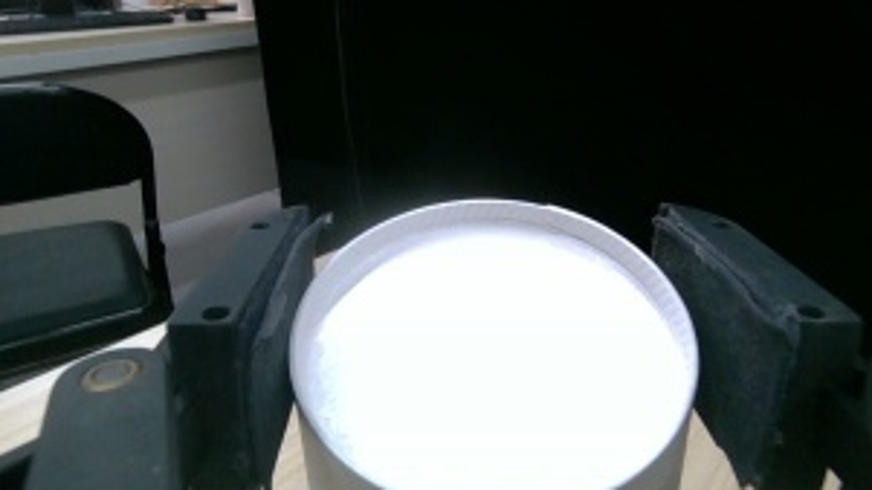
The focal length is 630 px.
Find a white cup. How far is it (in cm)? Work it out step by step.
Pixel: (491, 372)
Edges: (294, 379), (693, 379)
Span in pixels = 693 − 294 = 399 px
Physical span ≈ 5.0 cm
Distance = focal length × physical span ÷ span in pixels = 630 × 5.0 ÷ 399 = 7.9 cm
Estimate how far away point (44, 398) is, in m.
0.403
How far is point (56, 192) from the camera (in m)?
0.867
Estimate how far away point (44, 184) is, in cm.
84.9
